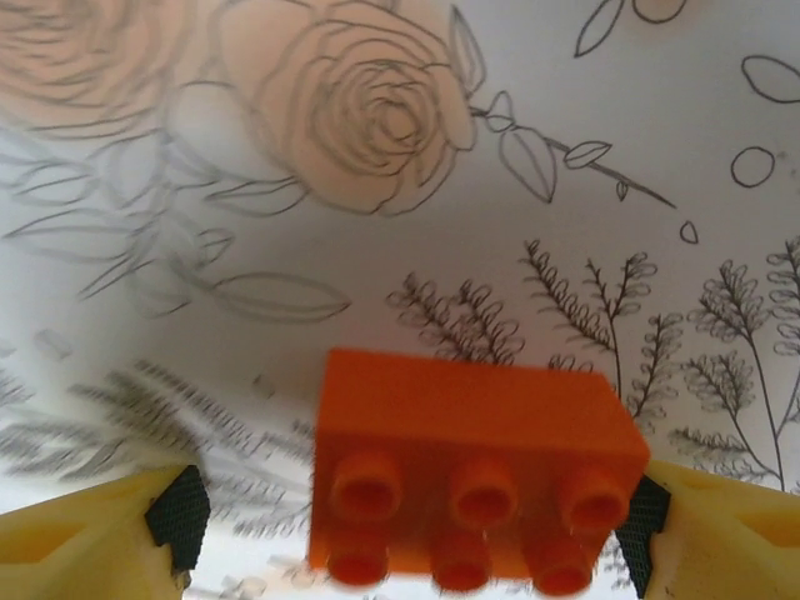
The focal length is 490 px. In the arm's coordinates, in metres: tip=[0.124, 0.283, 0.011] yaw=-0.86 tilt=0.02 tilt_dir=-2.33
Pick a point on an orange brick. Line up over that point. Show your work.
Orange brick: at (476, 461)
Spot straight below the gripper: (409, 485)
Error right in the image ≈ 0.009 m
Error up in the image ≈ 0.024 m
Image right, in the arm's axes = (cos(yaw), sin(yaw)) = (cos(-0.86), sin(-0.86)) = (0.652, -0.758)
Image up, in the arm's axes = (-sin(yaw), cos(yaw)) = (0.758, 0.652)
Move = error right * image right + error up * image up = 0.009 * (0.652, -0.758) + 0.024 * (0.758, 0.652) = (0.024, 0.009) m
New position = tip + move = (0.124, 0.283) + (0.024, 0.009) = (0.148, 0.292) m
Distance to move = sqrt(0.024^2 + 0.009^2) = 0.026 m
Lined up before moving (within 0.02 m)? 0.026 >= 0.02, so no
